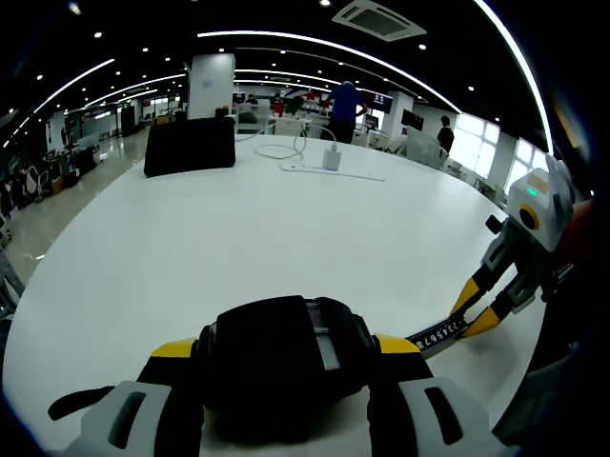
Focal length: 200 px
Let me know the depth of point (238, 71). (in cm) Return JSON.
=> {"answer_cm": 436.2}
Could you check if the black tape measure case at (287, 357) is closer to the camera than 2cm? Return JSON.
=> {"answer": false}
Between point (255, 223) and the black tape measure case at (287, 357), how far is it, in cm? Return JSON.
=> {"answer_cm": 22.1}
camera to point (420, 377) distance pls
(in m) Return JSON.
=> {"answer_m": 0.056}
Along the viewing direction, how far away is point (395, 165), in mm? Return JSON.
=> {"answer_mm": 804}
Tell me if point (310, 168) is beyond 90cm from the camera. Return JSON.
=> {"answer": false}
